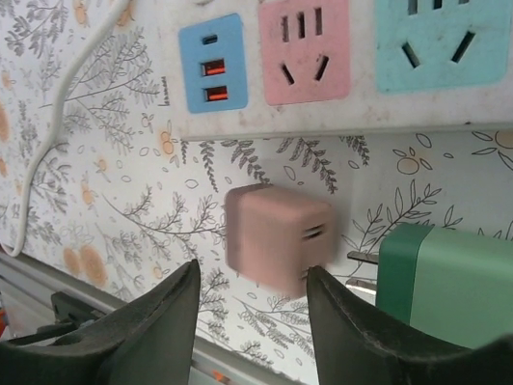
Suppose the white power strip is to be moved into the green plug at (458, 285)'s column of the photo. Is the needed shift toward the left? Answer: No
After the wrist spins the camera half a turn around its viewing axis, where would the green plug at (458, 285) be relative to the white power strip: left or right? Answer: Left
